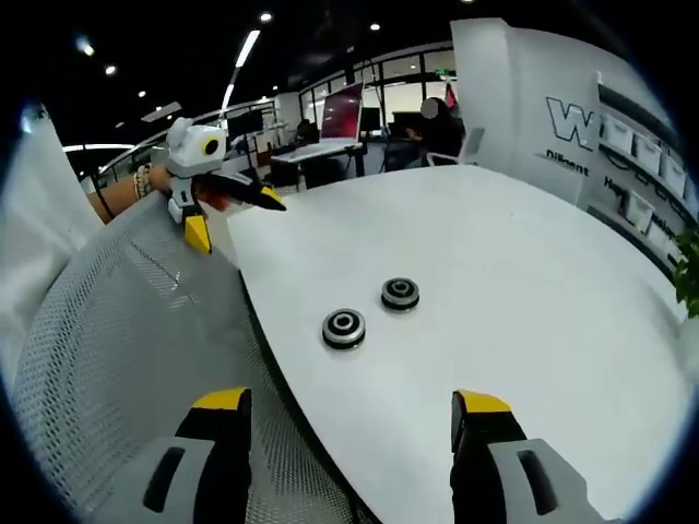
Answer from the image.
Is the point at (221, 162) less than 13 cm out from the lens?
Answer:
no
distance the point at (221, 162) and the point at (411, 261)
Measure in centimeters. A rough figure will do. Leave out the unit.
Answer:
31
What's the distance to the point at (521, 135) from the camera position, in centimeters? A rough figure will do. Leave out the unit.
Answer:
119
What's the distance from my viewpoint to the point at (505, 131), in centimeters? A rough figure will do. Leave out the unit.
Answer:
130
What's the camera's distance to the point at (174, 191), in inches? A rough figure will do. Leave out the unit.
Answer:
8
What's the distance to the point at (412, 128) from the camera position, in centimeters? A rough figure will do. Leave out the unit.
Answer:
194
